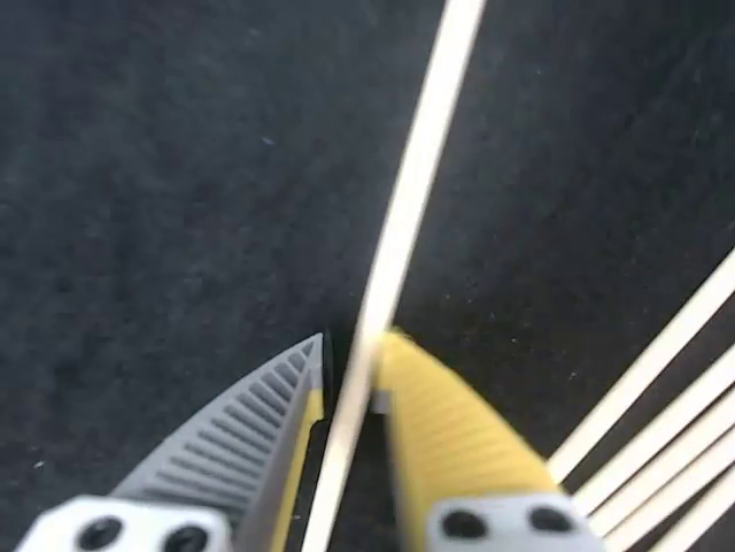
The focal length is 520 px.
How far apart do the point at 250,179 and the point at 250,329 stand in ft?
0.115

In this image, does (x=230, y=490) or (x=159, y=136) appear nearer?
(x=230, y=490)

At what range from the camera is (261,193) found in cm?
11.6

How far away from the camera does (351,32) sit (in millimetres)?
105

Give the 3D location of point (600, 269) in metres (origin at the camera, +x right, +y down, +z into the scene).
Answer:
(0.058, 0.000, 0.124)

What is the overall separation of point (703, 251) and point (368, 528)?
11.2cm

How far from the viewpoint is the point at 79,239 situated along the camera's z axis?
0.116 m

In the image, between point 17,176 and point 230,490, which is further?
point 17,176

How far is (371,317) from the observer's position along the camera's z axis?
0.409ft

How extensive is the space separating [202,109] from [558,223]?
83 millimetres

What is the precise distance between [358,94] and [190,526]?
0.277 ft

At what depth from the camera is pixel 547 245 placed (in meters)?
0.122

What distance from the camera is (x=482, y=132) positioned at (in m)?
0.114

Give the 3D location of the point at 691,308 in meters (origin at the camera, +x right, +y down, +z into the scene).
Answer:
(0.082, 0.010, 0.128)

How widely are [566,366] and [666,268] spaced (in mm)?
33

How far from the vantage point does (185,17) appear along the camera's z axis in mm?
102

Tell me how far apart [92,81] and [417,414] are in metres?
0.094

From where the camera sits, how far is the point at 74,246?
117 mm

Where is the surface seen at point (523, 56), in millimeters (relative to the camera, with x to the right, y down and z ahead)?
(35, -45, 110)

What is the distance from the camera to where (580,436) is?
0.453ft
